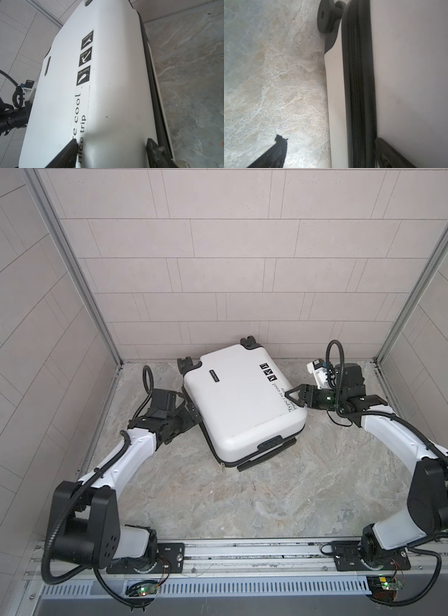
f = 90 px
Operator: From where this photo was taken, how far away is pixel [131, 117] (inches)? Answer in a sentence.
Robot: It's 3.5 inches away.
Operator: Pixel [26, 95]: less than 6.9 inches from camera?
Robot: No
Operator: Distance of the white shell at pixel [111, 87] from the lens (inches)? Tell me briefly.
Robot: 3.8 inches.
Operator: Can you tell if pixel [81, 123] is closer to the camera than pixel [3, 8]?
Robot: Yes
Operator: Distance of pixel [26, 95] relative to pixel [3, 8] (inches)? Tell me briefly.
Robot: roughly 19.9 inches
